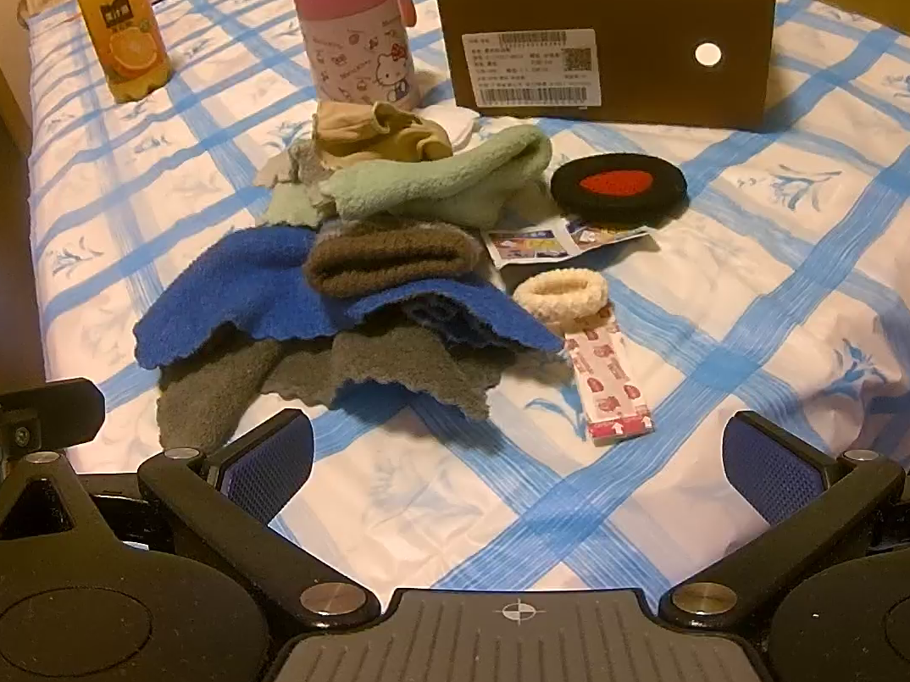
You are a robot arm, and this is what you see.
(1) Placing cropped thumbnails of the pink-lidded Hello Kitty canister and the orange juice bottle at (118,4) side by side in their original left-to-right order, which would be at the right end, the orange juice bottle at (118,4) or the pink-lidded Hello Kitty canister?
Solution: The pink-lidded Hello Kitty canister.
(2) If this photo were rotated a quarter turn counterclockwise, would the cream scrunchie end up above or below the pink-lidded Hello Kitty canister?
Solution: Above.
